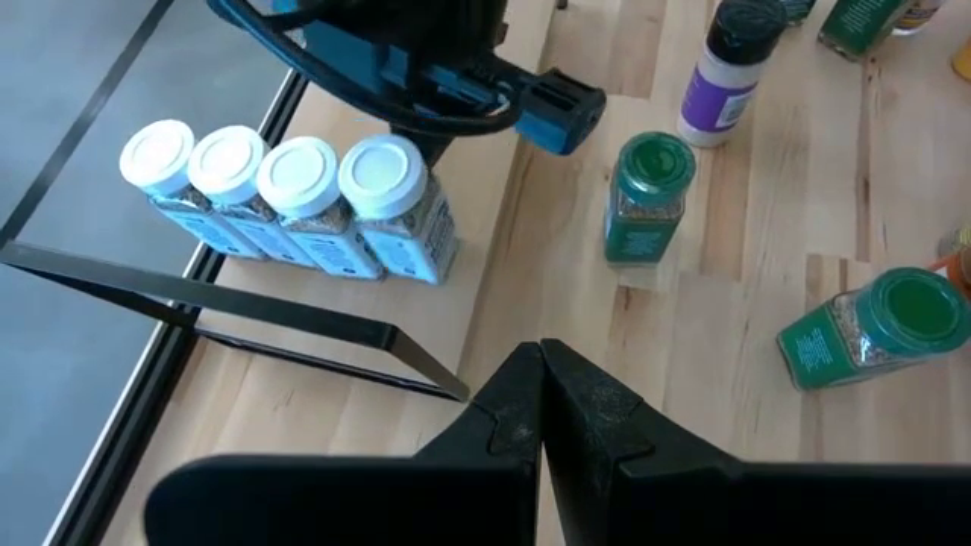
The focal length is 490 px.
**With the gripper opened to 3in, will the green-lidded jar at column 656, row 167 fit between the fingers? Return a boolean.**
true

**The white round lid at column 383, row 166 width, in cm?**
4.3cm

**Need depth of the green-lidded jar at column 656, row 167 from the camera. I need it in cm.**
28.5cm

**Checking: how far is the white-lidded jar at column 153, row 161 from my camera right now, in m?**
0.274m

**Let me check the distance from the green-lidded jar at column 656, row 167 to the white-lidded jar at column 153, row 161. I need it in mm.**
286mm

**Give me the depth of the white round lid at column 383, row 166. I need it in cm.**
25.2cm

